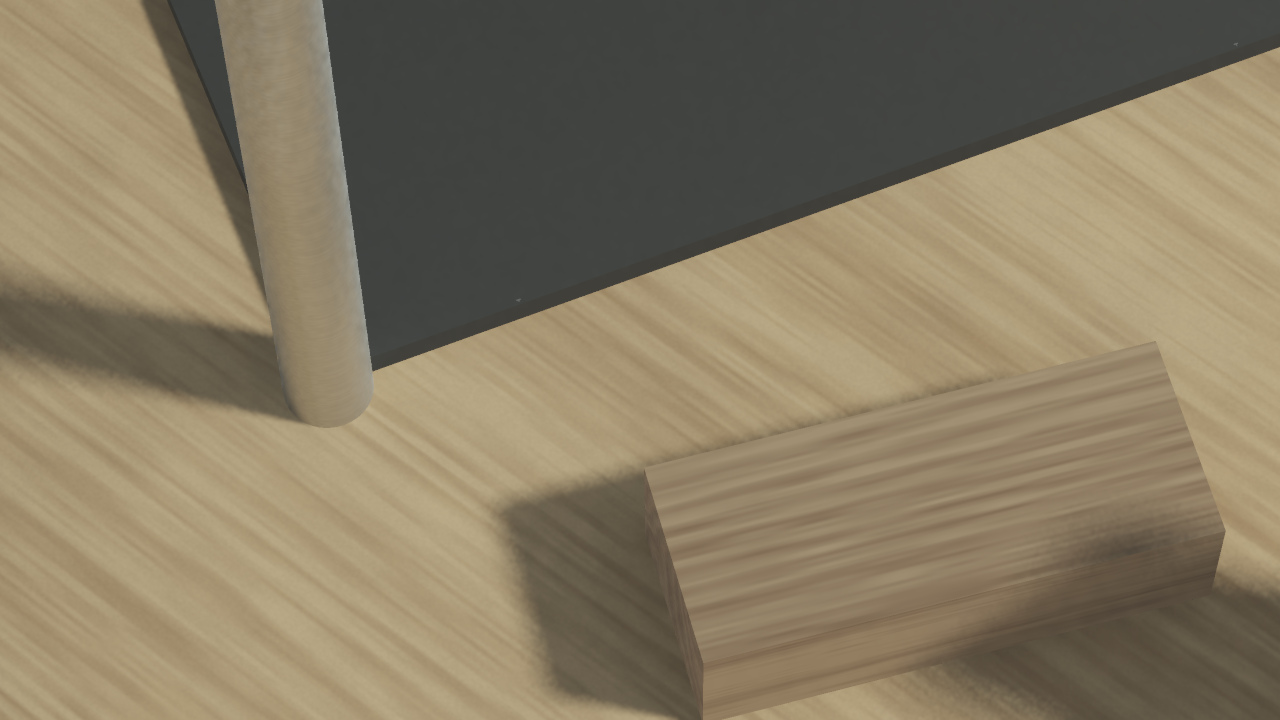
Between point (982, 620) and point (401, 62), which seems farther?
point (401, 62)

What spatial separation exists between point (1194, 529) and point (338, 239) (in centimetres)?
15.9

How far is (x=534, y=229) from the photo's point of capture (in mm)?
851

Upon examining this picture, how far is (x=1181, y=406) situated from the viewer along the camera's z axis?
2.750 feet

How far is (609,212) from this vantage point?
852mm

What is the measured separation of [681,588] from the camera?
2.599 feet

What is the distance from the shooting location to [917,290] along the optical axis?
0.850 meters

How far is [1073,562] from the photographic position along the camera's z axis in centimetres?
79.4

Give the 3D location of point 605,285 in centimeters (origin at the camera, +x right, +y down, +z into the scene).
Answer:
(-0.6, -1.4, 85.0)

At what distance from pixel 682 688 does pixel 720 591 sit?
0.094 ft

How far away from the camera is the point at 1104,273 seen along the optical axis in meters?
0.851

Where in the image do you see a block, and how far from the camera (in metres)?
(931,531), 0.797 metres

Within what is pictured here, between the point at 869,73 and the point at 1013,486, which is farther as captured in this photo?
the point at 869,73

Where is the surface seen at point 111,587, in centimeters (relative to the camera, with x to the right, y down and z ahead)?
(-9.6, 4.1, 82.3)

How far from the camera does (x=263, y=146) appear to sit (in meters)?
0.748

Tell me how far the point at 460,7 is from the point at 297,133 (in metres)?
0.135

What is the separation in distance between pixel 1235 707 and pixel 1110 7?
0.145 metres
